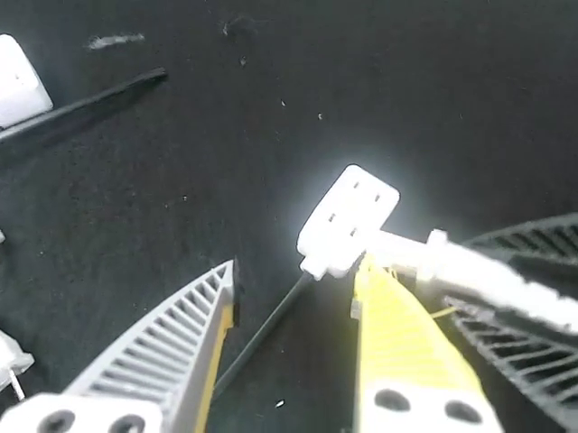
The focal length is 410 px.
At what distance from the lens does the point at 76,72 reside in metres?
0.254

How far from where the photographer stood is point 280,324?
0.618 feet

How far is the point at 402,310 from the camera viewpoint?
3.93 inches

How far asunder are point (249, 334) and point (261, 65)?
0.165 metres

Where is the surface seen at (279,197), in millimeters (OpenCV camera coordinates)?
(1, -7, 218)

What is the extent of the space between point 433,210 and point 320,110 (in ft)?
0.285

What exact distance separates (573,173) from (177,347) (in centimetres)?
23.6

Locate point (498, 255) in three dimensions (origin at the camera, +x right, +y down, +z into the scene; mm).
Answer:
(61, 13, 114)

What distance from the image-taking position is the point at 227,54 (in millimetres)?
264

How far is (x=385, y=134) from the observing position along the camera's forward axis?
238 mm

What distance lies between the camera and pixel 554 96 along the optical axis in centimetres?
25.2

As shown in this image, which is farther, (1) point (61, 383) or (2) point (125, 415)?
(1) point (61, 383)

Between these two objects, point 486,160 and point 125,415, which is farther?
point 486,160

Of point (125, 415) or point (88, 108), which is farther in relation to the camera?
point (88, 108)

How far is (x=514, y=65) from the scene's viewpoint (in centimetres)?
26.4

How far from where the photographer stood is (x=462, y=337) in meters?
0.106

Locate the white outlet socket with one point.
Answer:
(349, 220)

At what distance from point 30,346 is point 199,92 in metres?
0.160
